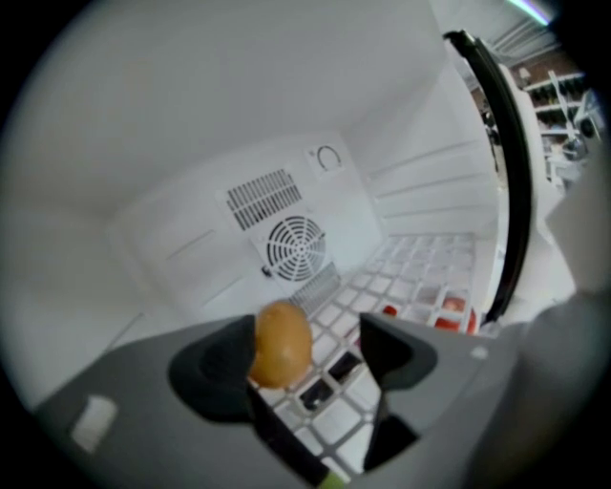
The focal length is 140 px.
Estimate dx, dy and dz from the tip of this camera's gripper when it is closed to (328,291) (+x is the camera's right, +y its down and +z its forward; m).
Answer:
(0.025, 0.016, 0.094)

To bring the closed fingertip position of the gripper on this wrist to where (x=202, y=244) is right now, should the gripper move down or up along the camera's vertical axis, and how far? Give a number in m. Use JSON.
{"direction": "up", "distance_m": 0.054}

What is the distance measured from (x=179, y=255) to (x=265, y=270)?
93mm

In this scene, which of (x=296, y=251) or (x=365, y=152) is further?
(x=365, y=152)

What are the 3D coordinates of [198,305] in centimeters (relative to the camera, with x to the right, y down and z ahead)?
(-11.3, 6.3, 12.3)

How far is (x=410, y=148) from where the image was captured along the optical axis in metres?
0.149

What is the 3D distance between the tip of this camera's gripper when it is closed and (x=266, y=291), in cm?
7.4

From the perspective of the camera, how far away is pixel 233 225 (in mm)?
142

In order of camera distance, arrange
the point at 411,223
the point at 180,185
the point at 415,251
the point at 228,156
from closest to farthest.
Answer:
the point at 180,185
the point at 228,156
the point at 415,251
the point at 411,223

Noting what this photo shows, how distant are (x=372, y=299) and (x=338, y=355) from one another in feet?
0.244

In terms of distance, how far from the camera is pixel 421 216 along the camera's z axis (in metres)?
0.190

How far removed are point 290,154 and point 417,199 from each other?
0.644 feet

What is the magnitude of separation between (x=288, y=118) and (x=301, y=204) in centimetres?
10.3

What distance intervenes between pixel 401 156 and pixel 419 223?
11.0 centimetres

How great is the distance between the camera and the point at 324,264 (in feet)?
0.644

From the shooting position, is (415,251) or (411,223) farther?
(411,223)

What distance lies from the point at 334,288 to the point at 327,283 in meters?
0.018

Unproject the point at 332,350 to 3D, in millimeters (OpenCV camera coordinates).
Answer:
(26, 104, 123)

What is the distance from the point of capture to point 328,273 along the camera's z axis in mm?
204

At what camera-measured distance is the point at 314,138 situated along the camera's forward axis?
0.188 m

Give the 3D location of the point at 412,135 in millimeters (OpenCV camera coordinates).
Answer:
(140, -144, 136)

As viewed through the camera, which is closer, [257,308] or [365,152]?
[257,308]

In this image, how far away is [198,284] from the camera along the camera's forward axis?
0.407ft

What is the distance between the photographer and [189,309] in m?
0.118

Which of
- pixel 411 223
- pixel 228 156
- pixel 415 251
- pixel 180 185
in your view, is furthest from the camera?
pixel 411 223

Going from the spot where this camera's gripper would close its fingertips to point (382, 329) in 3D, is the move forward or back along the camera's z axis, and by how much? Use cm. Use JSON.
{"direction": "back", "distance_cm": 5.1}

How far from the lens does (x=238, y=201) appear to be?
5.63 inches
